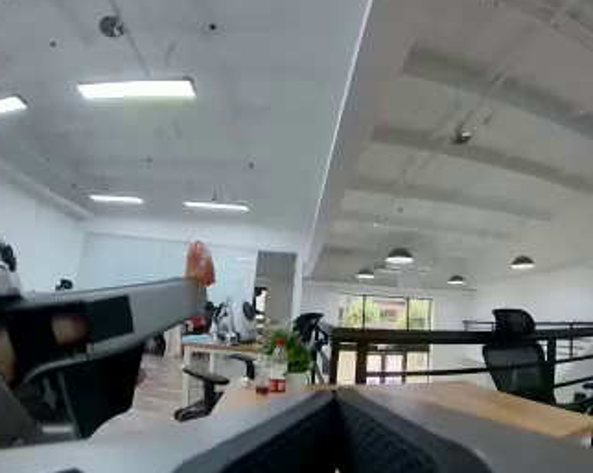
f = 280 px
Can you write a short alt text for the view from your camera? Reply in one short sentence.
A bright, high-ceilinged office with desks, chairs and hanging lamps, seen past parts of a robot.
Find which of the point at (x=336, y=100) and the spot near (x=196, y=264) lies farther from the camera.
the point at (x=336, y=100)
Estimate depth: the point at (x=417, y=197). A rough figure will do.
5.1m
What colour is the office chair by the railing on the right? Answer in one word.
Black
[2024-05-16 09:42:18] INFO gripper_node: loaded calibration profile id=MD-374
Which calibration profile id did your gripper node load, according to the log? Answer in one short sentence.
The gripper node loaded calibration profile MD-374.
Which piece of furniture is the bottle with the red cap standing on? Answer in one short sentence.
The bottle is standing on a wooden table.
